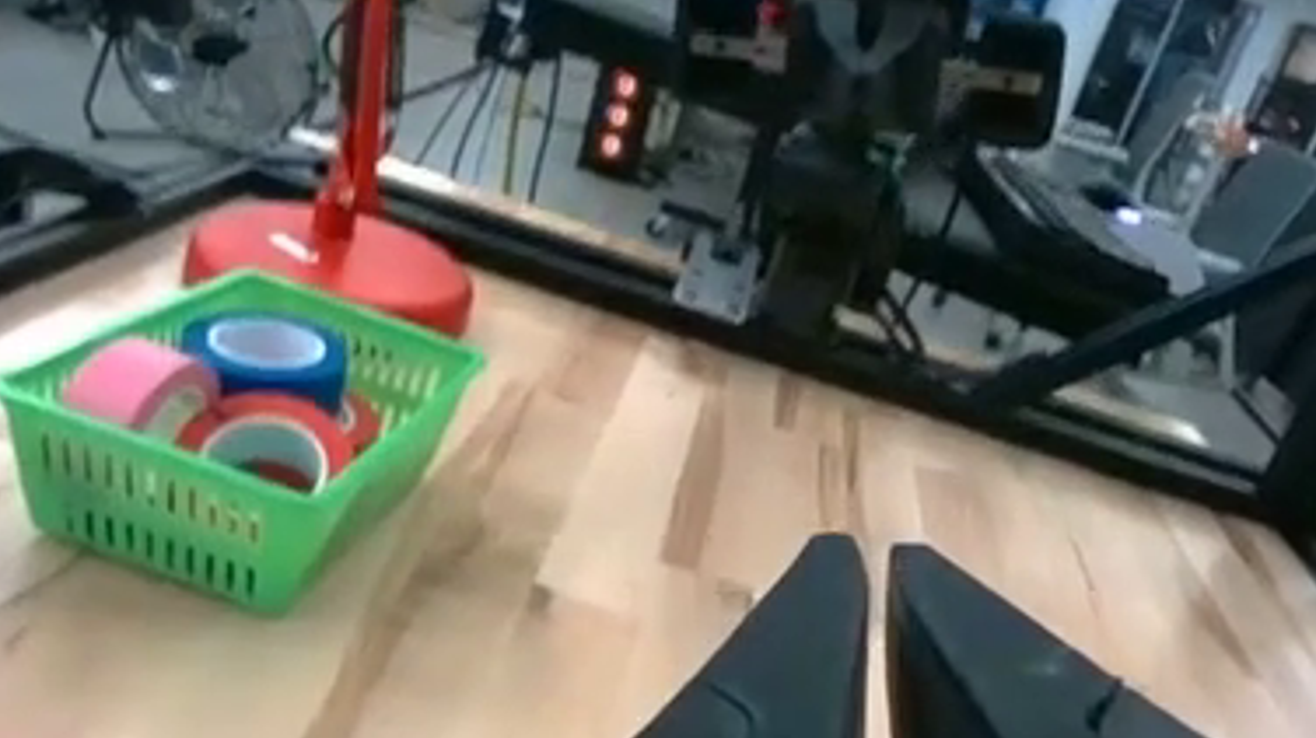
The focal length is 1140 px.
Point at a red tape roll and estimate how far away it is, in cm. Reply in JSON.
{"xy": [267, 435], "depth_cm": 41.6}
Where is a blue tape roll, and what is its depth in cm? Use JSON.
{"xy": [267, 351], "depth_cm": 45.0}
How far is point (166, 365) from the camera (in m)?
0.40
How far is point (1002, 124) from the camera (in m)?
0.57
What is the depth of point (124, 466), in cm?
37.7
